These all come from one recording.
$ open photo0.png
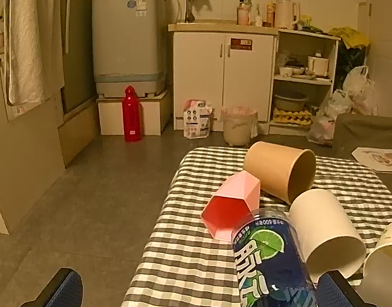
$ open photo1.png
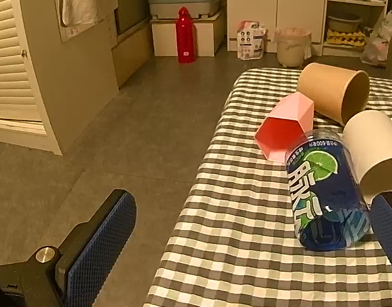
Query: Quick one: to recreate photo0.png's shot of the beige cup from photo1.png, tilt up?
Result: yes
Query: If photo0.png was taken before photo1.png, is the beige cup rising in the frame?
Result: yes
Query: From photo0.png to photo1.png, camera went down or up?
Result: down
